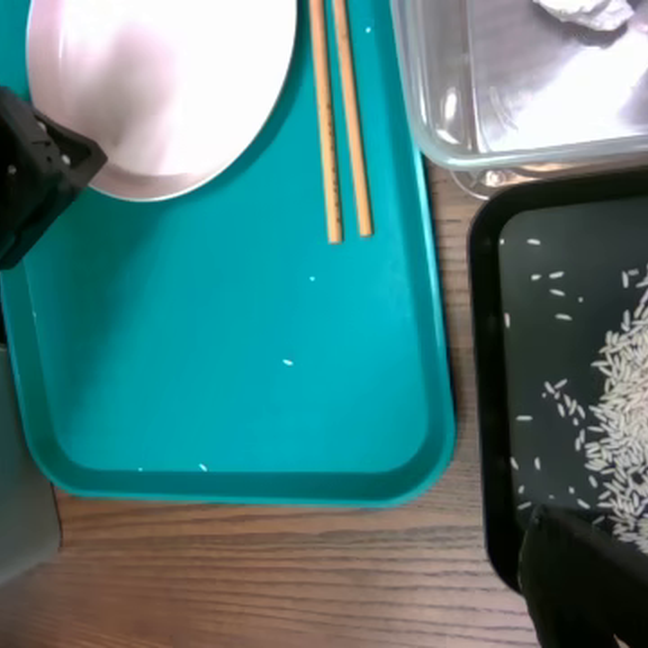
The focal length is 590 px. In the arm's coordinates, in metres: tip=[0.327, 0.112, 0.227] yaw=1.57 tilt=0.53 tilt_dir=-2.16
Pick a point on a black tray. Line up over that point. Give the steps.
Black tray: pixel (598, 240)
Spot straight below the gripper: (433, 336)
Offset right in the image ~ 0.068 m
Offset up in the image ~ 0.048 m
Image right, in the arm's axes = (cos(yaw), sin(yaw)) = (cos(1.57), sin(1.57)) = (0.001, 1.000)
Image up, in the arm's axes = (-sin(yaw), cos(yaw)) = (-1.000, 0.001)
Move = offset right * image right + offset up * image up = 0.068 * (0.001, 1.000) + 0.048 * (-1.000, 0.001) = (-0.048, 0.068) m
Goal = tip + move = (0.327, 0.112) + (-0.048, 0.068) = (0.279, 0.180) m
Distance to move = sqrt((-0.048)**2 + 0.068**2) = 0.083 m
Lined up to begin with (within 0.02 m)? 0.083 >= 0.02, so no
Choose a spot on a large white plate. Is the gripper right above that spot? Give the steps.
Large white plate: pixel (159, 72)
Spot straight below the gripper: (433, 336)
Offset right in the image ~ -0.169 m
Offset up in the image ~ 0.146 m
Image right, in the arm's axes = (cos(yaw), sin(yaw)) = (cos(1.57), sin(1.57)) = (0.001, 1.000)
Image up, in the arm's axes = (-sin(yaw), cos(yaw)) = (-1.000, 0.001)
Move = offset right * image right + offset up * image up = -0.169 * (0.001, 1.000) + 0.146 * (-1.000, 0.001) = (-0.146, -0.169) m
Goal = tip + move = (0.327, 0.112) + (-0.146, -0.169) = (0.181, -0.057) m
Distance to move = sqrt((-0.146)**2 + (-0.169)**2) = 0.223 m
Lined up (within 0.02 m)? 0.223 >= 0.02, so no
